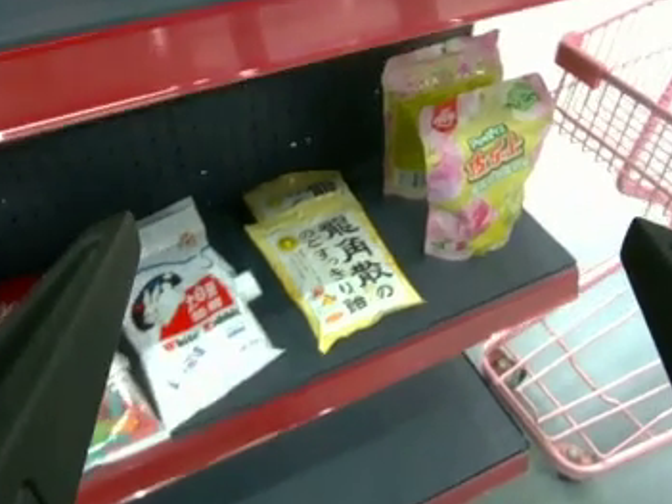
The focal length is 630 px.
How far away does the yellow bag near (320, 244) sit from the point where this was shot?
73.9 cm
Before I do anything, I need to know how wide the yellow bag near (320, 244) is.
13.1 cm
From the yellow bag near (320, 244), how far is the red shelf lip near (179, 457)?
28.0 cm
